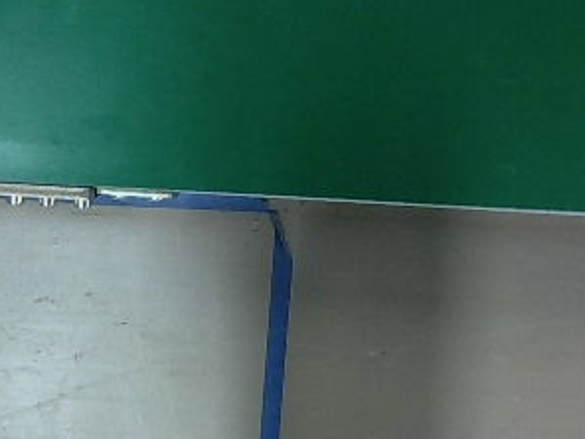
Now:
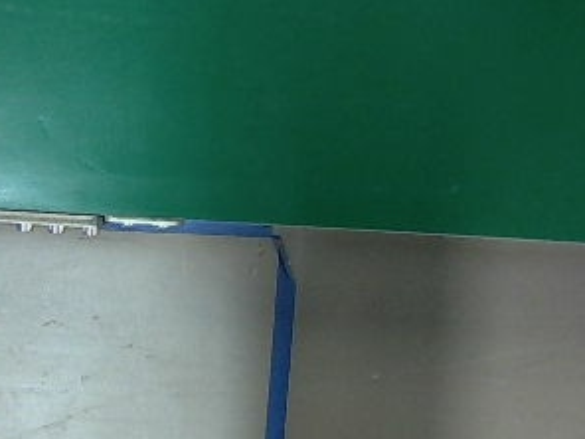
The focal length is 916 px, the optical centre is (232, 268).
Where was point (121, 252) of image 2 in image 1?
[115, 226]
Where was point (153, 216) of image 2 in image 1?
[145, 188]
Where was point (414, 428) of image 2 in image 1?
[412, 406]
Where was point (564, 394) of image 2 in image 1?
[564, 371]
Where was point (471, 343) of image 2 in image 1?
[470, 319]
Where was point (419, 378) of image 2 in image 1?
[418, 355]
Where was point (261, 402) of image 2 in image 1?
[258, 380]
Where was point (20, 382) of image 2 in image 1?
[12, 360]
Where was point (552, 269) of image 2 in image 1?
[553, 244]
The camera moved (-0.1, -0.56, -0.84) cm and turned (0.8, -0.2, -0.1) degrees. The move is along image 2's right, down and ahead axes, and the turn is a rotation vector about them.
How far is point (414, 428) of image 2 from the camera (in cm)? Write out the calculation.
Match in image 1: (412, 406)
Lens distortion: small
With the camera's turn undone = (412, 406) rotated by (-0.8, 0.2, 0.1) degrees = (415, 420)
Parallax in y = 420 - 428 = -8 px, too small to triangulate
Depth by eye ~ 48.1 cm
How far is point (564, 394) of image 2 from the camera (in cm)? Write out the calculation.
Match in image 1: (564, 371)
Lens distortion: small
With the camera's turn undone = (564, 371) rotated by (-0.8, 0.2, 0.1) degrees = (568, 385)
Parallax in y = 385 - 394 = -9 px, too small to triangulate
Depth by eye ~ 47.9 cm
